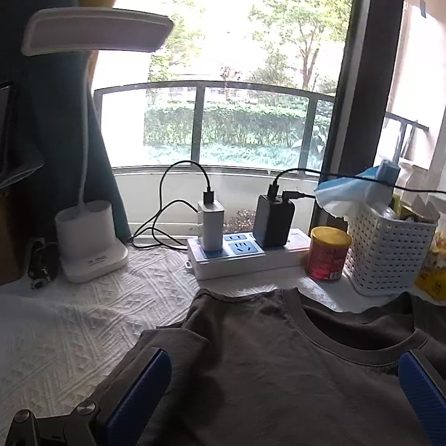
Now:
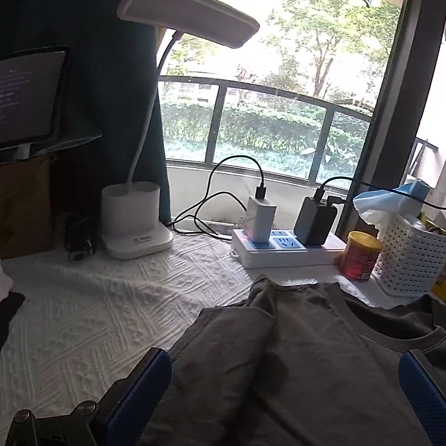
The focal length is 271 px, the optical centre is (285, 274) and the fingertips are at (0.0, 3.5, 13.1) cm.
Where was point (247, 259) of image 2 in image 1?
[199, 271]
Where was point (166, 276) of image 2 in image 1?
[116, 297]
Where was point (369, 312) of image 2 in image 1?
[331, 320]
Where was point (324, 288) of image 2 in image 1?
[279, 296]
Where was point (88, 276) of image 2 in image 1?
[44, 304]
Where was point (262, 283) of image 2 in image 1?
[200, 300]
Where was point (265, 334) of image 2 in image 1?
[192, 359]
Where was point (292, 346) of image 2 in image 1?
[234, 366]
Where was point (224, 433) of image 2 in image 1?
out of view
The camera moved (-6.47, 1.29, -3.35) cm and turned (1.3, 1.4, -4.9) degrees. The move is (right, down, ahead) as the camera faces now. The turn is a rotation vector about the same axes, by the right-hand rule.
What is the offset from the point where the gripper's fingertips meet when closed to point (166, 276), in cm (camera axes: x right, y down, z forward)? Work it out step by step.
Match in image 1: (116, 297)
Lens distortion: too large to triangulate
Estimated depth ≈ 29.8 cm
Right of the camera ≈ -14.1 cm
Down from the camera ≈ 0.2 cm
From the fingertips = (right, down, depth) − fingertips = (-14.1, 0.2, 29.8) − (0.0, 3.5, 13.1) = (-14.1, -3.3, 16.7) cm
Is that point where the fingertips would close? no
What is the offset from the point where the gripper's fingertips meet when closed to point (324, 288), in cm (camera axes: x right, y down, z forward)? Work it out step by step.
Match in image 1: (279, 296)
Lens distortion: small
Without the rotation = (279, 296) rotated by (-1.3, -1.4, 4.9) degrees = (270, 301)
Shift in x = 270 − 324 = -54 px
Pixels from centre = 270 − 285 = -15 px
Depth = (focal length × move right − pixels from centre × move ahead) ÷ shift = (271 × (-6.47) − (-15) × (-3.35)) ÷ (-54) = (-1753.37 − 50.25) ÷ (-54) = -1803.62 ÷ (-54) = 33.4 cm
Right of the camera = (x − centre x) × depth ÷ focal length = (324 − 285) × 33.4 ÷ 271 = 4.8 cm
Down from the camera = (y − centre y) × depth ÷ focal length = (288 − 274) × 33.4 ÷ 271 = 1.7 cm
From the fingertips = (right, down, depth) − fingertips = (4.8, 1.7, 33.4) − (0.0, 3.5, 13.1) = (4.8, -1.8, 20.3) cm
Is that point where the fingertips would close? no
